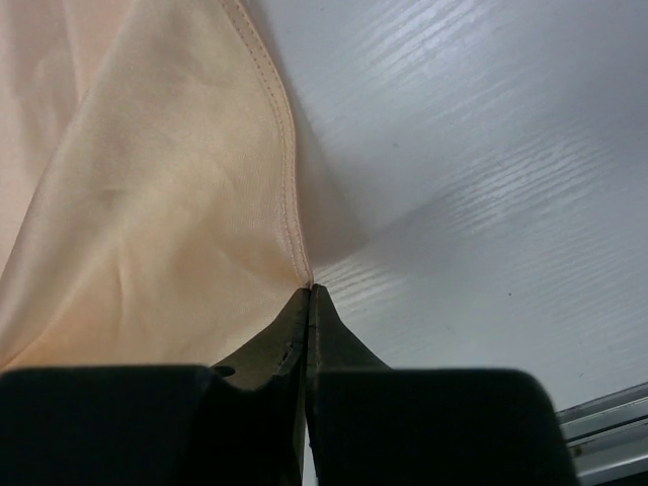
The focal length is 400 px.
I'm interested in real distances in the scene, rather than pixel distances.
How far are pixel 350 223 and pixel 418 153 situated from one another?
1.71 inches

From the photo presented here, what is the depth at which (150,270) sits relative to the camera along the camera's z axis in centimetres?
20.5

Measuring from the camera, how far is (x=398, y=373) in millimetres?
34

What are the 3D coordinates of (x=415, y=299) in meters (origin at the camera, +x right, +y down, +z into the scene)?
(0.043, 0.026, 0.193)

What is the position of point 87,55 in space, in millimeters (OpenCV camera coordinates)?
(-111, -88, 183)

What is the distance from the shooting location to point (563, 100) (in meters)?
0.157

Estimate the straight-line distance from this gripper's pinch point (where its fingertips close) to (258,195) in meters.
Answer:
0.061

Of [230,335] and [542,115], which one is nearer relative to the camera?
[542,115]

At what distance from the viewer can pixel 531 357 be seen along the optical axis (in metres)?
0.192

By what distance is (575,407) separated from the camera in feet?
0.642

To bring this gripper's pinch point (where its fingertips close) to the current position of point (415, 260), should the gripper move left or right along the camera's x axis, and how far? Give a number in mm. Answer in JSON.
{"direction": "right", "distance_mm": 47}

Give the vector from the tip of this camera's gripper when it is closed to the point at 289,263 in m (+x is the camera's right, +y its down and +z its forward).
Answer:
(-0.013, -0.011, 0.043)

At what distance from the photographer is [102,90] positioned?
18.1 centimetres

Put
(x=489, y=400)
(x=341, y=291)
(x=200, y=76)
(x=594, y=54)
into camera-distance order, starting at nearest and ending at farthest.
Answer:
(x=489, y=400)
(x=594, y=54)
(x=200, y=76)
(x=341, y=291)

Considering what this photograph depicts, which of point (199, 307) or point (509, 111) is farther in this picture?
point (199, 307)

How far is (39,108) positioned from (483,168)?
0.213 meters

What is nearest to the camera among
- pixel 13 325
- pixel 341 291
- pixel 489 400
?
pixel 489 400

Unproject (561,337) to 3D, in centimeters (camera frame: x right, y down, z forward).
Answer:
(11.1, 4.3, 18.7)

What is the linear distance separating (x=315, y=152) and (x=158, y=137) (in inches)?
2.93

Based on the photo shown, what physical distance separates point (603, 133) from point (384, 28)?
3.84 inches

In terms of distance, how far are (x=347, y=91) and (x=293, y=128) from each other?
0.028m

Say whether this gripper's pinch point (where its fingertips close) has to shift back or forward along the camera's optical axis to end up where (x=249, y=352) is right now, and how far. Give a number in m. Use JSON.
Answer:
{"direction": "back", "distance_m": 0.062}

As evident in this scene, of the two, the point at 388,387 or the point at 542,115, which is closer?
the point at 388,387

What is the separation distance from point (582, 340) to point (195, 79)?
0.701 ft

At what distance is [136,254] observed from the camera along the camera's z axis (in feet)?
0.670

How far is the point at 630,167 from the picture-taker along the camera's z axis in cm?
16.0

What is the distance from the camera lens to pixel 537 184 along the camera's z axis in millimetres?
168
